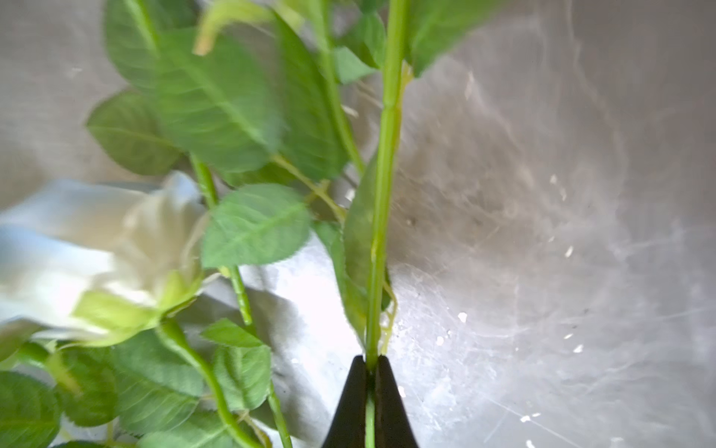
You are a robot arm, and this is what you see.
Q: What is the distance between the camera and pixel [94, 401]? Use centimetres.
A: Its depth is about 12.6 centimetres.
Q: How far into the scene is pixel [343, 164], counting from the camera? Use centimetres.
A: That's 11.7 centimetres.
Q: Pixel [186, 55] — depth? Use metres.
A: I'd estimate 0.090 metres.
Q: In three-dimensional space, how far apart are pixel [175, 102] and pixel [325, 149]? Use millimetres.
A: 57 millimetres or so.
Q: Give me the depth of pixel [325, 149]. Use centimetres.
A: It's roughly 10.9 centimetres from the lens.
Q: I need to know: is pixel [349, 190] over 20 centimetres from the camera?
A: nope
